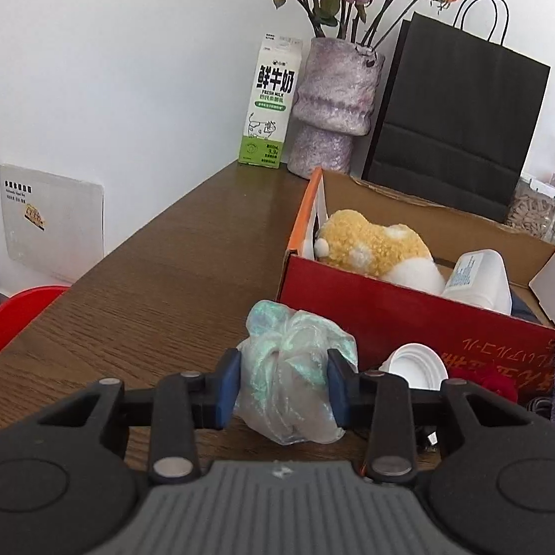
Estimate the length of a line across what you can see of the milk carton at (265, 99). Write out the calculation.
Real size ≈ 7.1 cm
Edges: (250, 97), (292, 105)
Size in the image = √((292 - 250)² + (105 - 97)²) = 43 px
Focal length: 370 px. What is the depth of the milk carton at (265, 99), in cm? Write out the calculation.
Distance = focal length · real size / size in the image = 370 · 7.1 / 43 = 61.1 cm
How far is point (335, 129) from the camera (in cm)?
56.3
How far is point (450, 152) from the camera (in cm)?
55.2
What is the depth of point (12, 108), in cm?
76.8
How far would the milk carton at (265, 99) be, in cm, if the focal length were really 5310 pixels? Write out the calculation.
Distance = focal length · real size / size in the image = 5310 · 7.1 / 43 = 876.8 cm
